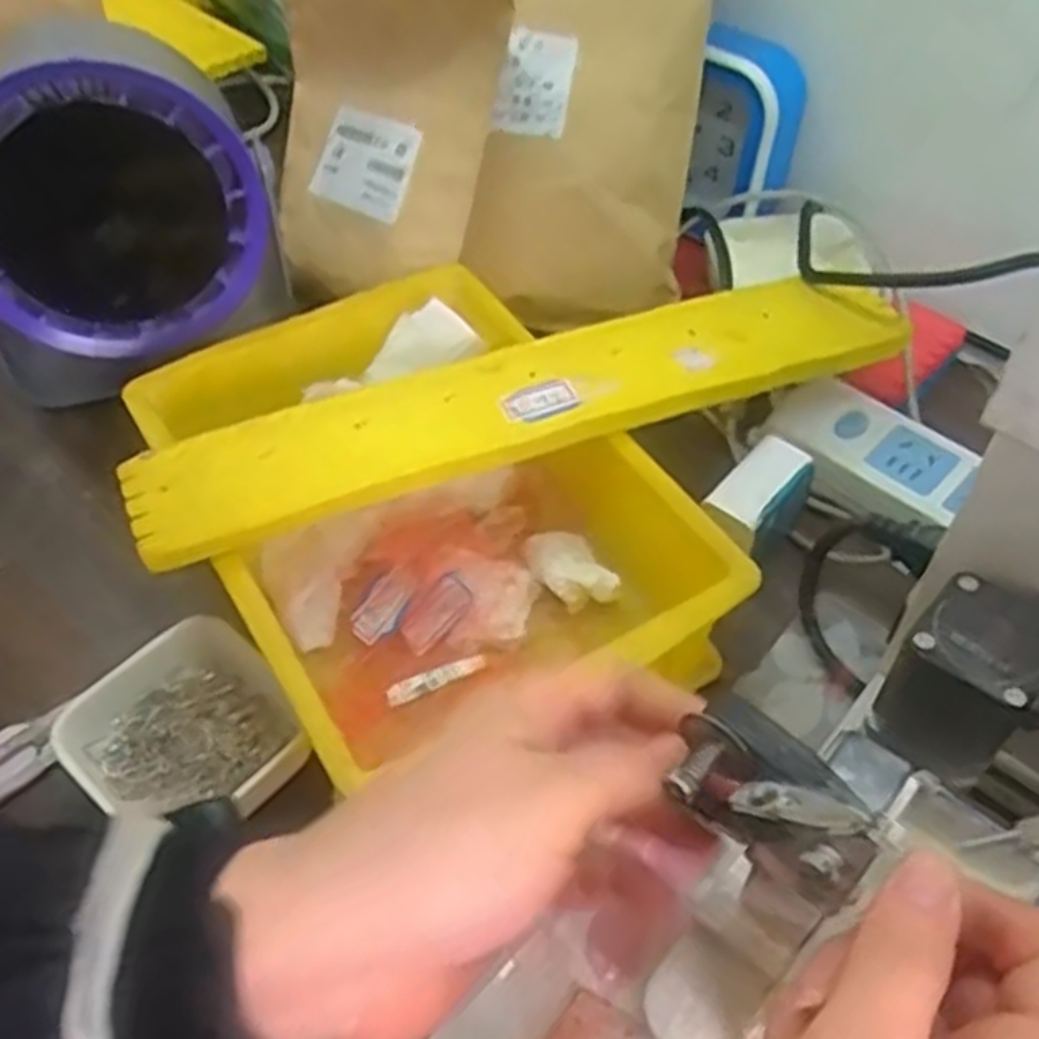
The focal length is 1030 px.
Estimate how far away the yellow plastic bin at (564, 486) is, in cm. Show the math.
Opposite edges: (465, 269), (689, 687)
Actual span ≈ 21.2 cm
Apparent span = √((689 - 465)² + (687 - 269)²) = 474 px
Distance = focal length × actual span / apparent span = 1030 × 21.2 / 474 = 46.1 cm
